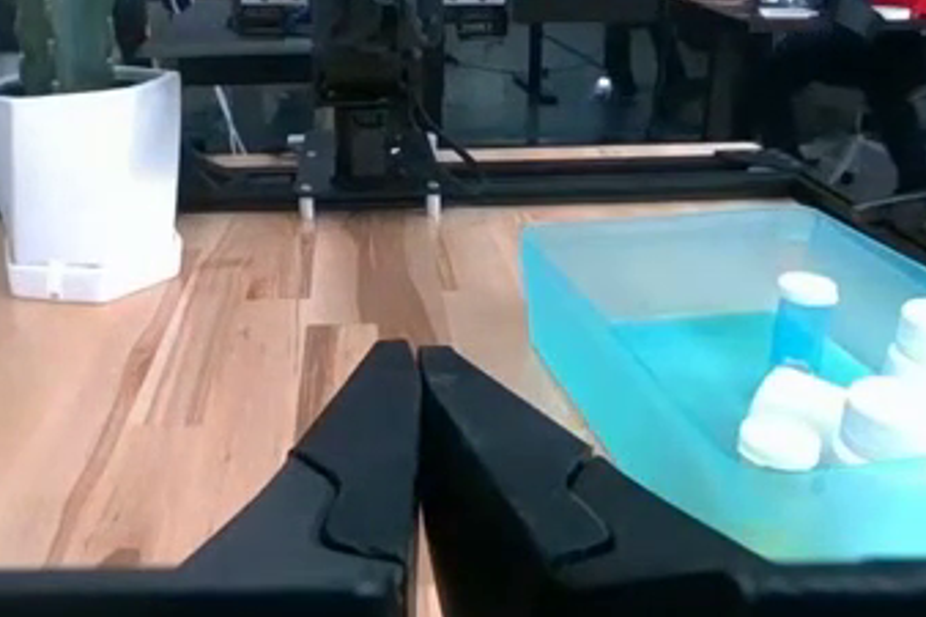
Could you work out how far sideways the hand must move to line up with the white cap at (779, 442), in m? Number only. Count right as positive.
0.15
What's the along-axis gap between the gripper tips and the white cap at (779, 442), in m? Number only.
0.18
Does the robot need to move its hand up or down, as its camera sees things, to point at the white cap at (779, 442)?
down
